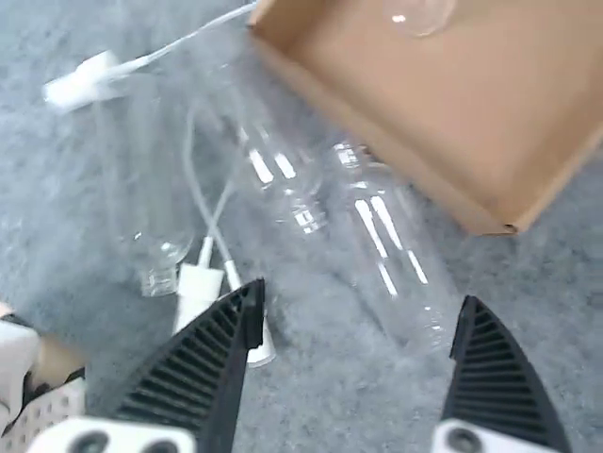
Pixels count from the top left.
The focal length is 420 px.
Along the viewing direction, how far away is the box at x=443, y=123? ~239 millimeters
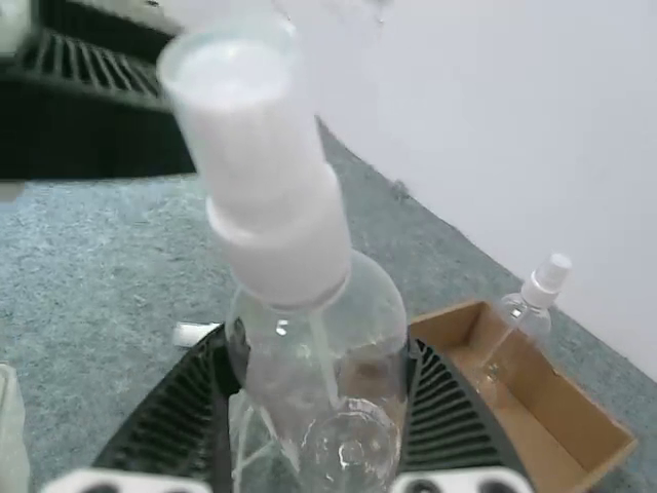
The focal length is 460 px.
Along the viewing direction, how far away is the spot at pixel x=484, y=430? ~86 millimeters
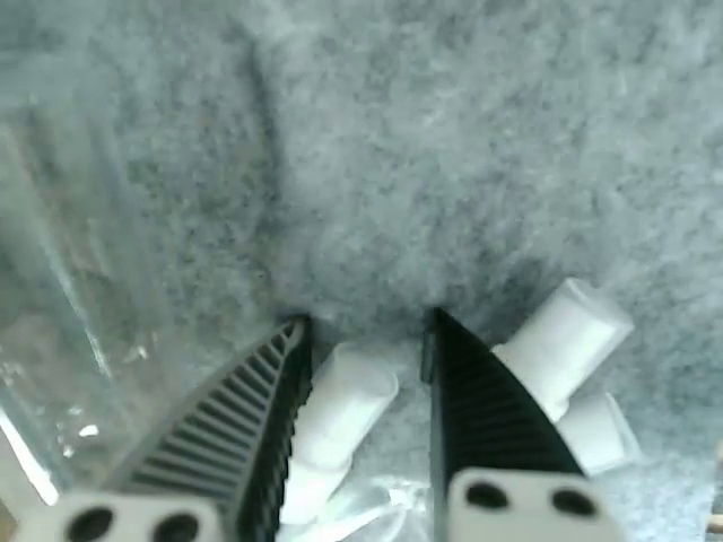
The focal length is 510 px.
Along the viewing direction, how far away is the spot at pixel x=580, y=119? ~109 millimeters
